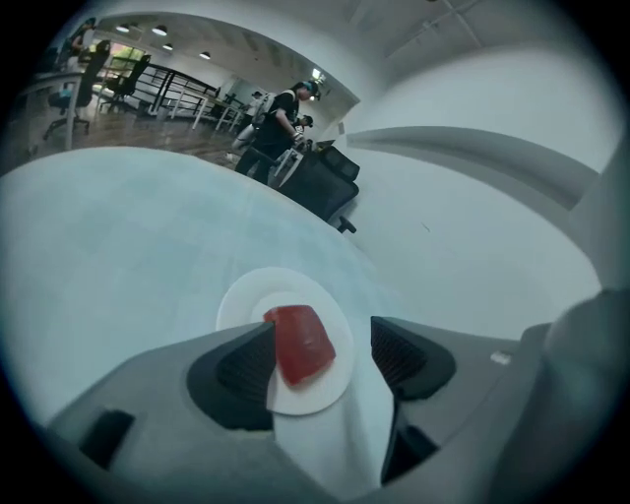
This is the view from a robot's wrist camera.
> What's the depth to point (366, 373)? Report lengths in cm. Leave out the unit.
16.3
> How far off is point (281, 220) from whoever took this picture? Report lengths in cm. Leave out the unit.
29.7
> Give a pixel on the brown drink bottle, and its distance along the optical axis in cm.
No brown drink bottle in this image.
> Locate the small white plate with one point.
(245, 300)
